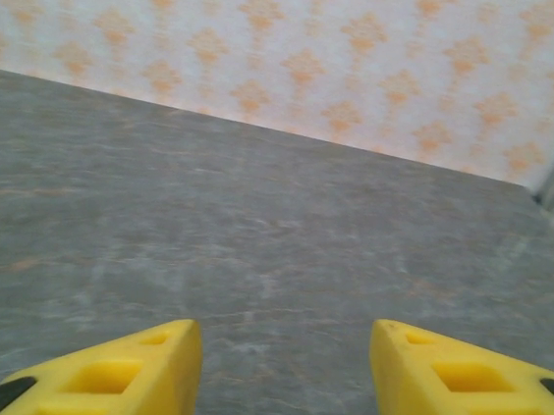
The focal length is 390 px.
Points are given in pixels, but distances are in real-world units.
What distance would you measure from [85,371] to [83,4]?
0.623 m

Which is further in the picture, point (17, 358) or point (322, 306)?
point (322, 306)

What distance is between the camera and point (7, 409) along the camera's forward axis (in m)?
0.059

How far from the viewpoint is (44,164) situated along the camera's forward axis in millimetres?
439

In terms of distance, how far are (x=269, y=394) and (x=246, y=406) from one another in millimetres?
18

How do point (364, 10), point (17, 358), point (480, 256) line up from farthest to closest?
point (364, 10)
point (480, 256)
point (17, 358)

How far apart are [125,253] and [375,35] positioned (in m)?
0.417

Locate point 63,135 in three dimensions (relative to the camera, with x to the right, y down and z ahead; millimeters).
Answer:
(-272, -92, 490)

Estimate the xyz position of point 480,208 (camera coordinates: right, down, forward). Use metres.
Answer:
(0.275, 0.001, 0.510)

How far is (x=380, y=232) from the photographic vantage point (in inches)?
17.19

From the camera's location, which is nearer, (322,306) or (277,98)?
(322,306)

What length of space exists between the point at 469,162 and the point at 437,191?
0.114 m

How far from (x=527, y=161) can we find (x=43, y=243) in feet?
2.124

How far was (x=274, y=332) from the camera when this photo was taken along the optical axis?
316 millimetres

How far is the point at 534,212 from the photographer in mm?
523

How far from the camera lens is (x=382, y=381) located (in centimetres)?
8.6

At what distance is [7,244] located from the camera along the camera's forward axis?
1.125ft

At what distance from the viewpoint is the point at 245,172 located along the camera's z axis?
1.607 feet

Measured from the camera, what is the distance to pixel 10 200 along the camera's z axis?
0.386m

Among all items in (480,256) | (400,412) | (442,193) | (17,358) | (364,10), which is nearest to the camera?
(400,412)

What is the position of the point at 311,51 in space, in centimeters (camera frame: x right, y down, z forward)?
(4.9, -22.1, 53.3)

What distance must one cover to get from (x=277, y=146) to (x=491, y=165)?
0.338 m
